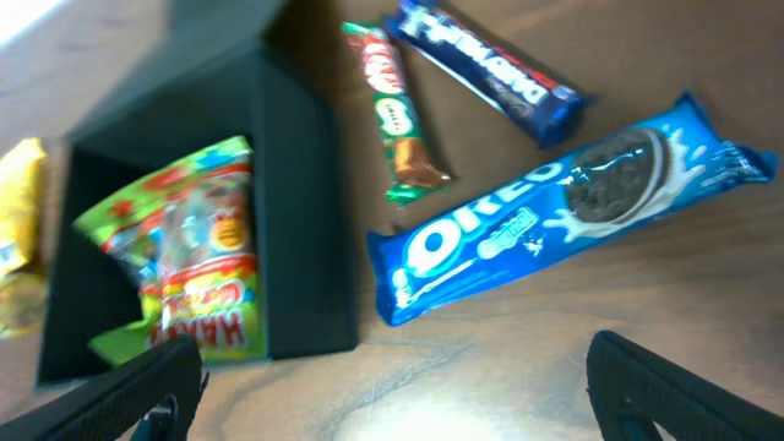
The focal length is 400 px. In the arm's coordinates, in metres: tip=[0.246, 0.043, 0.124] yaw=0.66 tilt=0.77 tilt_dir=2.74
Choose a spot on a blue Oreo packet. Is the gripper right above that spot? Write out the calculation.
Blue Oreo packet: pixel (659, 165)
Going straight down, the gripper lands at: (497, 334)
Offset right in the image ≈ 0.078 m
Offset up in the image ≈ 0.073 m
Image right, in the arm's axes = (cos(yaw), sin(yaw)) = (cos(0.66), sin(0.66)) = (0.790, 0.613)
Image up, in the arm's axes = (-sin(yaw), cos(yaw)) = (-0.613, 0.790)
Move = offset right × image right + offset up × image up = 0.078 × (0.790, 0.613) + 0.073 × (-0.613, 0.790) = (0.017, 0.105) m
Goal = tip + move = (0.246, 0.043) + (0.017, 0.105) = (0.263, 0.148) m
Length of the move = √(0.017² + 0.105²) = 0.106 m
Lined up (within 0.02 m)? 0.106 ≥ 0.02, so no
